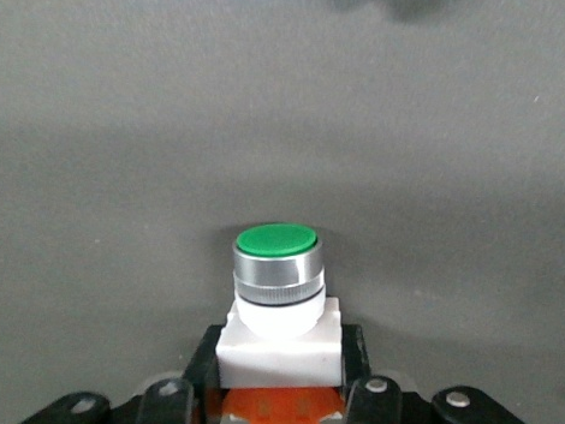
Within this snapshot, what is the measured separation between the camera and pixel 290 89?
0.14 m

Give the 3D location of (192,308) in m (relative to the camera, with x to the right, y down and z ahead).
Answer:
(-0.032, 0.034, 0.169)

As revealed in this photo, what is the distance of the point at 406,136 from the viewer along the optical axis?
0.14 meters

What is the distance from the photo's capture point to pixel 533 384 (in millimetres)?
168

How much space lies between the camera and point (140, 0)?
14.0cm

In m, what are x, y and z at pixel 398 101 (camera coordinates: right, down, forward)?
(0.036, -0.035, 0.142)

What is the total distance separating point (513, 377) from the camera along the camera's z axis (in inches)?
6.60

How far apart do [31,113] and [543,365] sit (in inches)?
7.75

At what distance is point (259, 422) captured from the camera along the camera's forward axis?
146 mm

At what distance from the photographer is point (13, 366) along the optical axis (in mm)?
183

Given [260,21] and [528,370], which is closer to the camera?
[260,21]

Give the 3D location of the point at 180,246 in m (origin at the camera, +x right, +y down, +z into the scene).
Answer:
(-0.034, 0.012, 0.163)

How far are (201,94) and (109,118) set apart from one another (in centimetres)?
3.1

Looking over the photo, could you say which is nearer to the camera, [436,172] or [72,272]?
[436,172]

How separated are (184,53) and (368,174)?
2.71 inches

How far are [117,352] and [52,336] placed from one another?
0.079ft

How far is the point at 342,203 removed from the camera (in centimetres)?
15.3

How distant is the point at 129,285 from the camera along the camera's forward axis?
169 millimetres

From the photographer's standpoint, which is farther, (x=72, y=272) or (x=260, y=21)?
(x=72, y=272)

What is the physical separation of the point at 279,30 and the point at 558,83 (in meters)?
0.09
